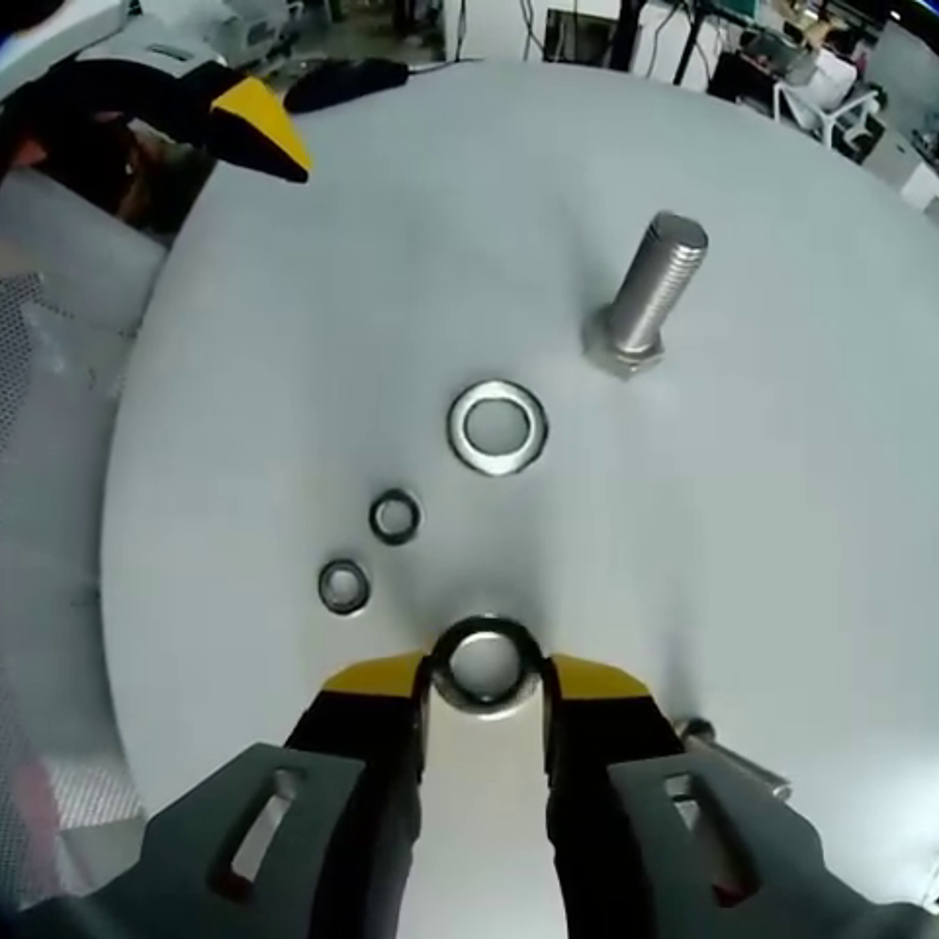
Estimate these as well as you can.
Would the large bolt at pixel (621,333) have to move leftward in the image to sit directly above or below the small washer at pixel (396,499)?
Yes.
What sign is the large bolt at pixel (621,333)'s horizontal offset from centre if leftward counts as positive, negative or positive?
Negative.
